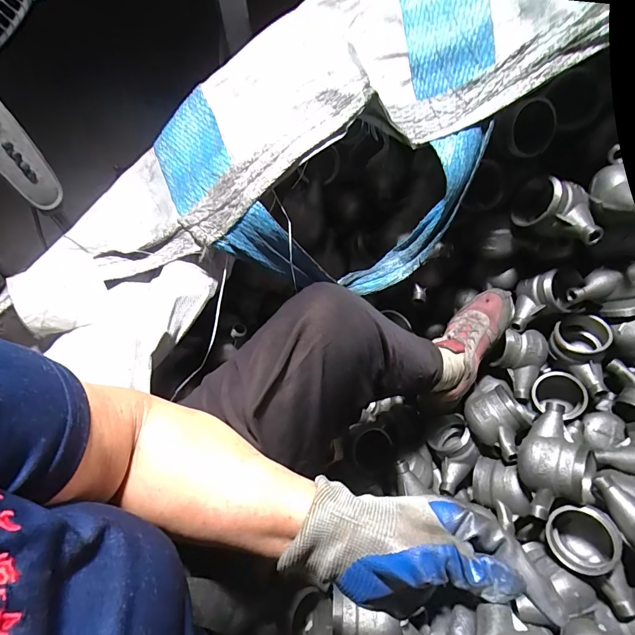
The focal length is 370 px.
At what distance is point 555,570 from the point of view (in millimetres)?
493

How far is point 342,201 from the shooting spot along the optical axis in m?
0.652

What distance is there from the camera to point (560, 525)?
1.810 feet

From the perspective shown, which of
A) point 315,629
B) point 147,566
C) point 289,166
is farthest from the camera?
point 315,629

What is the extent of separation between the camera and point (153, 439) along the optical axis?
0.282 m

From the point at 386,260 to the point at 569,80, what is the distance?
1.107ft

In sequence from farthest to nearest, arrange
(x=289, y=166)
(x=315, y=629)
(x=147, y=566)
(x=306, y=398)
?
(x=315, y=629), (x=289, y=166), (x=306, y=398), (x=147, y=566)

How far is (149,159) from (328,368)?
0.390 metres

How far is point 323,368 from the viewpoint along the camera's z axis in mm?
325

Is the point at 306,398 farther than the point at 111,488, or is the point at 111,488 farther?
the point at 306,398

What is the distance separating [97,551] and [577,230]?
0.614m

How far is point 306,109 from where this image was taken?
409 mm

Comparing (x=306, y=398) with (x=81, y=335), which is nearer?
(x=306, y=398)

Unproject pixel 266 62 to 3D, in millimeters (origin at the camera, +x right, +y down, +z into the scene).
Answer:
(-56, -277, 402)

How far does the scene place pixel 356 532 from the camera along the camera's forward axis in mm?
240

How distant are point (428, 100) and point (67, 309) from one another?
506 millimetres

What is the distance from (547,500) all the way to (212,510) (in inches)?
18.60

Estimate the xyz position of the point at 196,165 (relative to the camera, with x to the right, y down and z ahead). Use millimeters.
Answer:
(-153, -192, 467)

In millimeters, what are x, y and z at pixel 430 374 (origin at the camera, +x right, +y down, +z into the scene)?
(156, 80, 512)

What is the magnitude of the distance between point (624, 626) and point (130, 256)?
78.7 centimetres

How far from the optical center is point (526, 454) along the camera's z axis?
51.5cm

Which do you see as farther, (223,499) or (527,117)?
(527,117)

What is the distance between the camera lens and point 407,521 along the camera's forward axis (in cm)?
24.1
